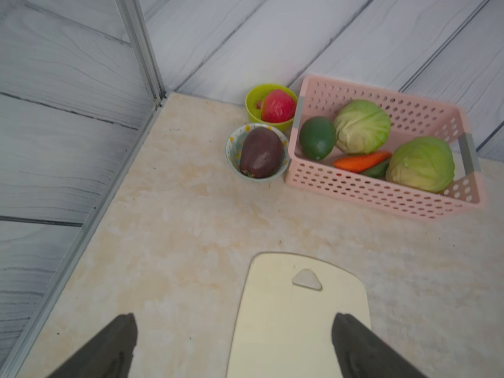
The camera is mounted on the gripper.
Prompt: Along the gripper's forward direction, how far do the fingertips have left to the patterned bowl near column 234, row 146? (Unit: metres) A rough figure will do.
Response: Still 0.33 m.

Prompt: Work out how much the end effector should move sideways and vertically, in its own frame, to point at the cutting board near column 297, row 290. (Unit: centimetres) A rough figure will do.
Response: The gripper should go 11 cm right and 18 cm down.

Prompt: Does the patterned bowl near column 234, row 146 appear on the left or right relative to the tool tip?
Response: Right for the patterned bowl near column 234, row 146.

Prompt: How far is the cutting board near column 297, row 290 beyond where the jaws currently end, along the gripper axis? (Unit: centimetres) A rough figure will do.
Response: 17 cm ahead.

